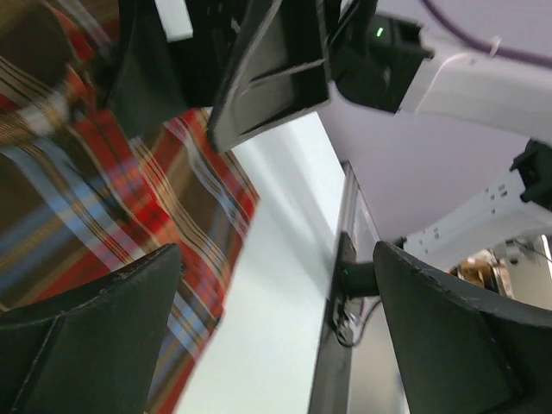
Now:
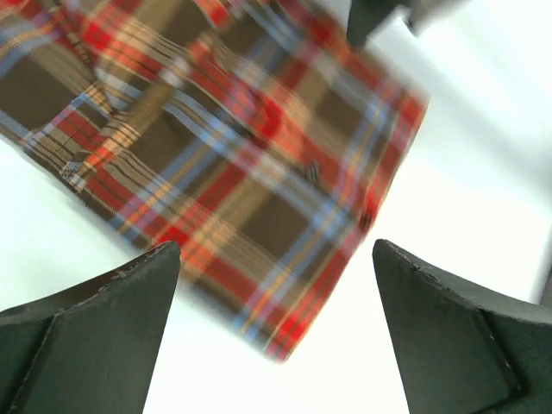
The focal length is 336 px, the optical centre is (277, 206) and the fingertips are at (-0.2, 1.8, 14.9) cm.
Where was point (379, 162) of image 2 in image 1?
[229, 255]
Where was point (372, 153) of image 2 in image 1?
[224, 244]
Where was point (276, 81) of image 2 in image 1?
[152, 160]
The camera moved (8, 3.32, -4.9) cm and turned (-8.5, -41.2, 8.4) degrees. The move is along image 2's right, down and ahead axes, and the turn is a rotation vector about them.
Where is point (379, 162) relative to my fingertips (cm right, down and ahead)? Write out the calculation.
Same point in image 1: (229, 255)
Lens distortion: small
With the camera's turn undone = (229, 255) rotated by (8.5, 41.2, -8.4) degrees = (500, 194)
Shift in x = 500 - 379 = 121 px
Pixels from centre = 500 - 277 = 223 px
Depth = (focal length * move right - pixels from centre * move ahead) / shift = (336 * 8 - 223 * (-4.9)) / 121 = (2688 - (-1092.7)) / 121 = 3780.7 / 121 = 31.2 cm
Right of the camera = (x - centre x) * depth / focal length = (379 - 277) * 31.2 / 336 = 9.5 cm
Down from the camera = (y - centre y) * depth / focal length = (162 - 206) * 31.2 / 336 = -4.1 cm
Offset = (right, down, depth) - fingertips = (9.5, -4.1, 31.2) - (-0.2, 1.8, 14.9) = (9.7, -5.9, 16.3) cm
Would the fingertips close on that exact spot? no
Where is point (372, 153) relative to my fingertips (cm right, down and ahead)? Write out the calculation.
Same point in image 1: (224, 244)
Lens distortion: small
With the camera's turn undone = (224, 244) rotated by (8.5, 41.2, -8.4) degrees = (491, 182)
Shift in x = 491 - 372 = 119 px
Pixels from centre = 491 - 277 = 214 px
Depth = (focal length * move right - pixels from centre * move ahead) / shift = (336 * 8 - 214 * (-4.9)) / 119 = (2688 - (-1048.6)) / 119 = 3736.6 / 119 = 31.4 cm
Right of the camera = (x - centre x) * depth / focal length = (372 - 277) * 31.4 / 336 = 8.9 cm
Down from the camera = (y - centre y) * depth / focal length = (153 - 206) * 31.4 / 336 = -5.0 cm
Offset = (right, down, depth) - fingertips = (8.9, -5.0, 31.4) - (-0.2, 1.8, 14.9) = (9.1, -6.8, 16.5) cm
Would the fingertips close on that exact spot? no
